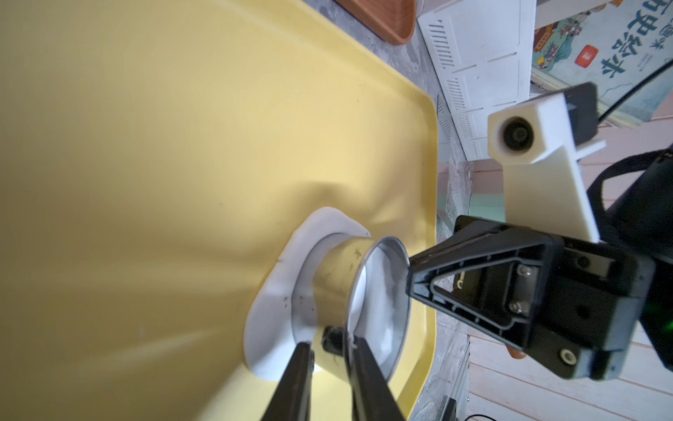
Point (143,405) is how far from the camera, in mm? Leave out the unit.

66

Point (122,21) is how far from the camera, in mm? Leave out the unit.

58

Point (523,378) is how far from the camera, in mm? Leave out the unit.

558

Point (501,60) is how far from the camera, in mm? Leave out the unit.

258

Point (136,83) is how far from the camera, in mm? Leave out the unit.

60

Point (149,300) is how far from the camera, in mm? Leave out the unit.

65

